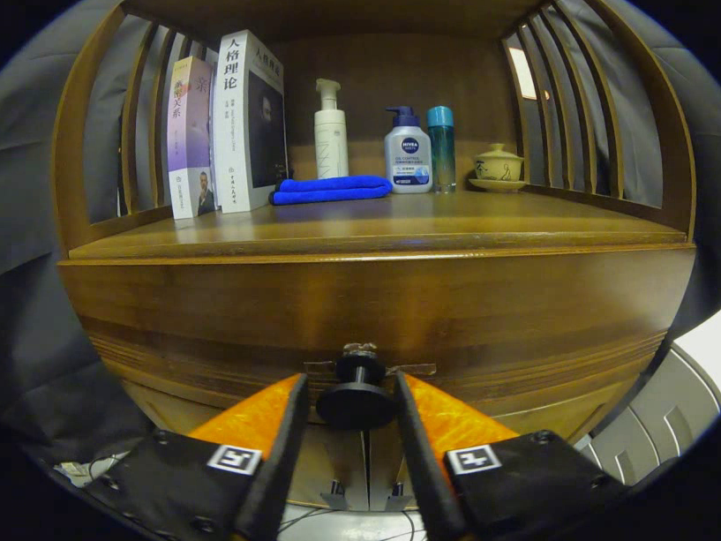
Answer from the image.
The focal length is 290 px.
> Could you estimate how far the folded blue towel at (331, 189) is from the camera?
A: 307 millimeters B: 522 millimeters
A: 307 millimeters
> I want to know how far the slim teal bottle at (441, 149) is from the camera.
A: 344 millimeters B: 482 millimeters
A: 344 millimeters
> What's the distance to the white pump bottle at (330, 133) from the camera position?
A: 332 millimeters B: 644 millimeters C: 89 millimeters D: 172 millimeters
A: 332 millimeters
> Calculate the distance from the wooden cabinet at (368, 305) to the small lidded cup at (499, 166).
A: 168 millimeters B: 333 millimeters
B: 333 millimeters
> Report the point-to-point distance between the folded blue towel at (331, 189) and the white pump bottle at (330, 133).
A: 102 millimeters B: 52 millimeters
A: 102 millimeters
